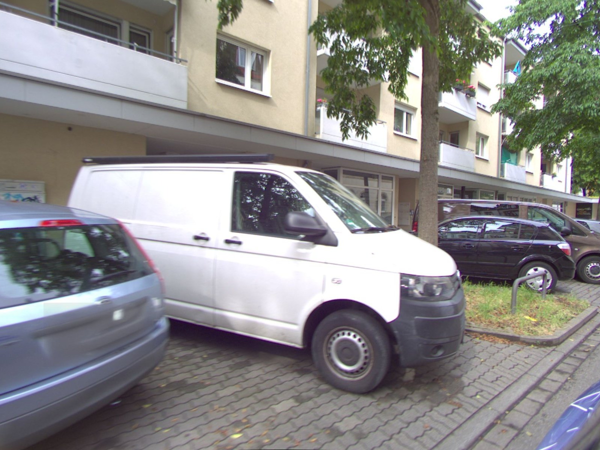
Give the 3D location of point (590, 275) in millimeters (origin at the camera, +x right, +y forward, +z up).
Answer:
(6765, 9029, -1120)

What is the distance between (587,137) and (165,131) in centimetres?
2295

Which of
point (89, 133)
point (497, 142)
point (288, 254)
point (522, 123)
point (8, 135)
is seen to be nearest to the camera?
point (288, 254)

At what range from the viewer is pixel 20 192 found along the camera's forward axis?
272 inches

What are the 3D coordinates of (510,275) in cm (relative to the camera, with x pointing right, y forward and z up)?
(424, 773, -97)

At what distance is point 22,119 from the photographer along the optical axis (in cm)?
715

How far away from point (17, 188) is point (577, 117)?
63.3 feet

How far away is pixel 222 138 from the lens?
30.1 ft

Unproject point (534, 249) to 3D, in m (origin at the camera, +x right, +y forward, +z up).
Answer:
(4.57, 7.51, -0.46)

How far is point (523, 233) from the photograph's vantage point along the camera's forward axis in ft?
26.8

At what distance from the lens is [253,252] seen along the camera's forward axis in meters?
3.46

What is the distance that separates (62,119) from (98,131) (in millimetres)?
817

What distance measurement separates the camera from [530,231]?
7862 millimetres

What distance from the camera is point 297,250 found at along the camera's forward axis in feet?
10.8

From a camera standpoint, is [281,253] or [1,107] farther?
[1,107]

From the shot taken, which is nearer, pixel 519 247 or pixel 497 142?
pixel 519 247

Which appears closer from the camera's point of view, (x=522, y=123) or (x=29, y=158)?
(x=29, y=158)

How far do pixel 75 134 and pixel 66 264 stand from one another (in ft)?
21.6

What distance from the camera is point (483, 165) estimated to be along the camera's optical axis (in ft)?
73.1

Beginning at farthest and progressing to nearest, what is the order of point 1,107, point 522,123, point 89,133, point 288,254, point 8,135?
point 522,123 > point 89,133 > point 8,135 > point 1,107 > point 288,254

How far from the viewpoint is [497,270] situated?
25.3 ft

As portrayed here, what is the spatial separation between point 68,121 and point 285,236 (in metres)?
6.70

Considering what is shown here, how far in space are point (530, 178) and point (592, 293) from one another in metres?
23.7
